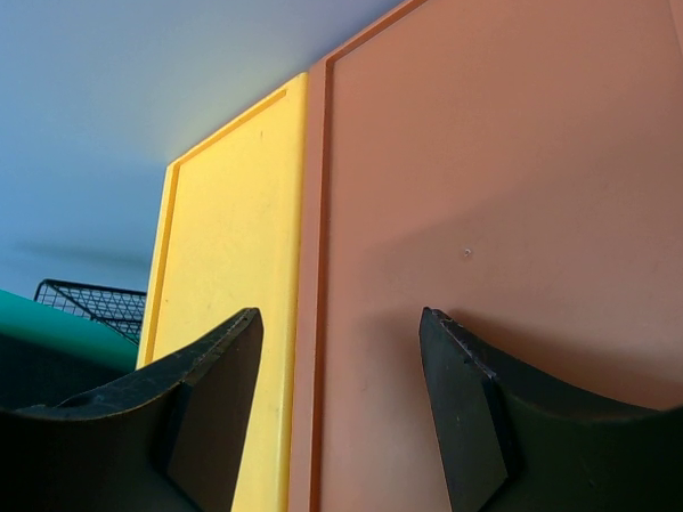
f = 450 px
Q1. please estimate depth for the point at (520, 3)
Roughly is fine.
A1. 17 centimeters.

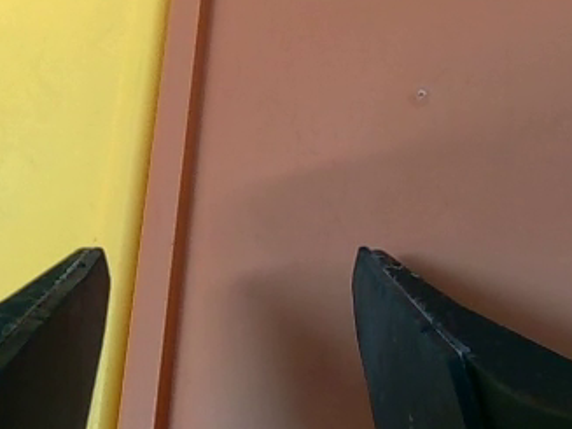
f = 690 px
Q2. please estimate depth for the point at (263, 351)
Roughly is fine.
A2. 18 centimeters.

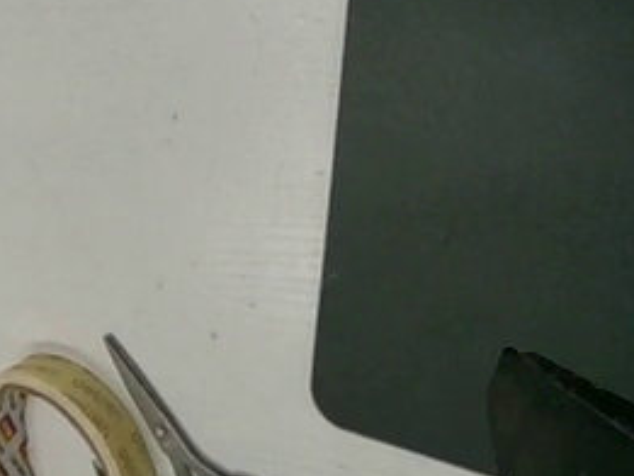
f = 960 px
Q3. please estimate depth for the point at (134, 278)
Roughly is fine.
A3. 33 centimeters.

